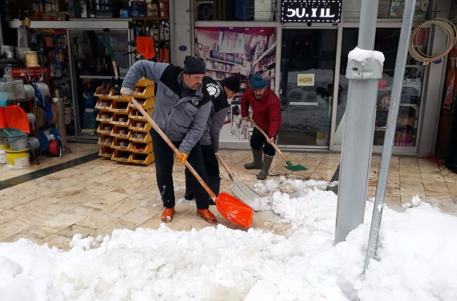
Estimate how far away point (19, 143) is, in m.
5.973
